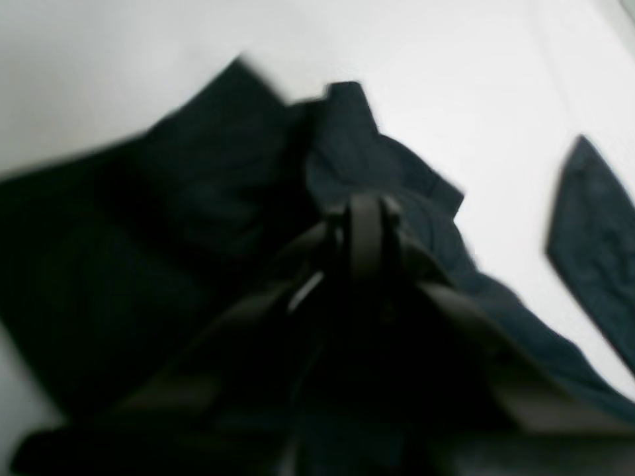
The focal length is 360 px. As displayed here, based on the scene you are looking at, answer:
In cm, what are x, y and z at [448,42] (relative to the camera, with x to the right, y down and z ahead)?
(10.9, -16.3, 29.0)

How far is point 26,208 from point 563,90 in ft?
1.44

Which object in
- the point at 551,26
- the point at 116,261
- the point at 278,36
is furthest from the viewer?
the point at 551,26

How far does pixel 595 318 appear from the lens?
0.28 meters

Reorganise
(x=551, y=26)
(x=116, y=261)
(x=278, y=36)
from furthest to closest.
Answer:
1. (x=551, y=26)
2. (x=278, y=36)
3. (x=116, y=261)

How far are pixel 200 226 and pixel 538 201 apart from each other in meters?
0.27

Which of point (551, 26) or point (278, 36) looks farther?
point (551, 26)

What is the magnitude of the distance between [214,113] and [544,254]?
0.26 meters

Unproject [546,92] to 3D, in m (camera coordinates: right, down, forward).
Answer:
(0.225, -0.143, 0.331)

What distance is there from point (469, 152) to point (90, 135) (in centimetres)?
23.8

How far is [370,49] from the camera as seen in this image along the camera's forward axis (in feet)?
0.83

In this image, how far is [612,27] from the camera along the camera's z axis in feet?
1.43

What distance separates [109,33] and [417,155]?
0.18 metres

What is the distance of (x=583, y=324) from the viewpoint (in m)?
0.27

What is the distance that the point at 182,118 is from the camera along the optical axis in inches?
7.29

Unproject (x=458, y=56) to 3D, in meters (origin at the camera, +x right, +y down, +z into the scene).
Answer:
(0.119, -0.152, 0.291)

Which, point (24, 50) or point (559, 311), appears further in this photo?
point (559, 311)

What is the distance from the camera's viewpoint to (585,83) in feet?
1.21

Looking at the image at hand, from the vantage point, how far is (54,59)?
0.18 meters

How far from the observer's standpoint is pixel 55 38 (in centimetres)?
17.9

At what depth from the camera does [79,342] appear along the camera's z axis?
147mm

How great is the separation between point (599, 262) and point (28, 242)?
0.39 m

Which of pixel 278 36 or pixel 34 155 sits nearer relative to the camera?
pixel 34 155
